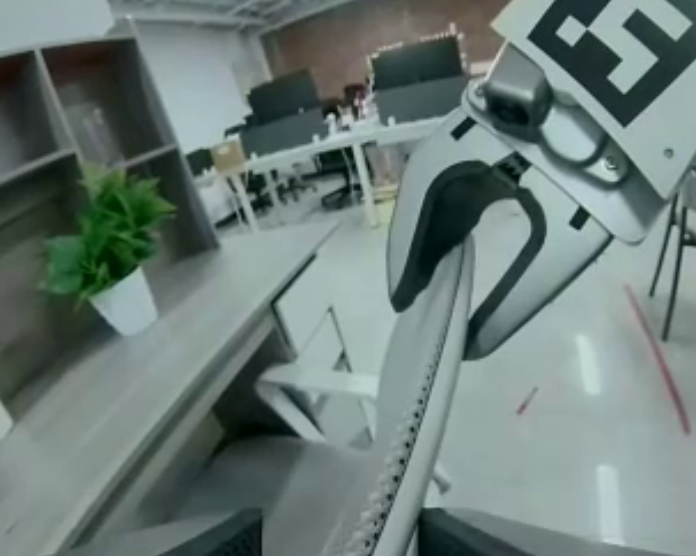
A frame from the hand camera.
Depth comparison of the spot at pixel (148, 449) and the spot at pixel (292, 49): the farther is the spot at pixel (292, 49).
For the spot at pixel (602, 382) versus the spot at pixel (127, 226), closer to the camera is the spot at pixel (127, 226).
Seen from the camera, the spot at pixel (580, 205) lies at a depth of 141 mm.
